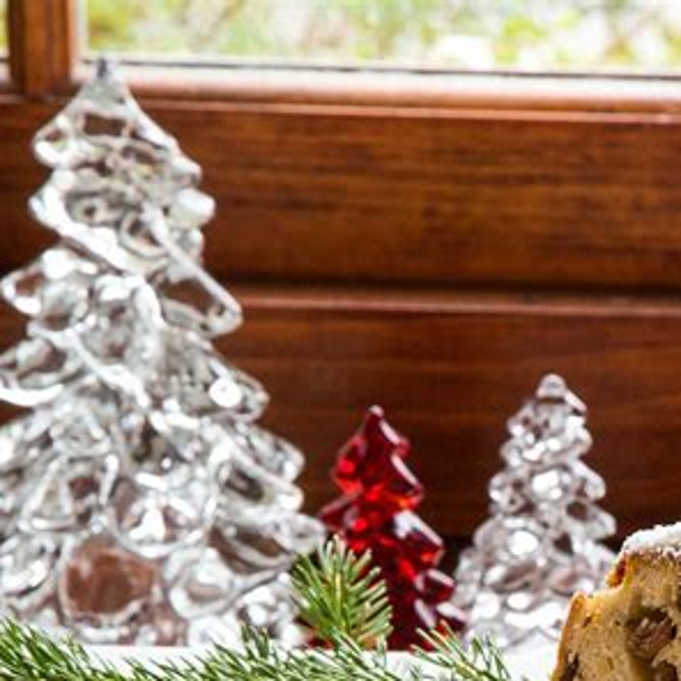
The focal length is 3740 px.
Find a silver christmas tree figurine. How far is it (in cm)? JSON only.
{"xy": [132, 412], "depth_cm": 136.4}
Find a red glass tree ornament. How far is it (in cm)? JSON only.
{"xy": [392, 530], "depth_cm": 132.8}
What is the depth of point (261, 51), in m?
1.514
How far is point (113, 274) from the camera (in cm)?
135.8
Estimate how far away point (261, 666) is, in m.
1.099
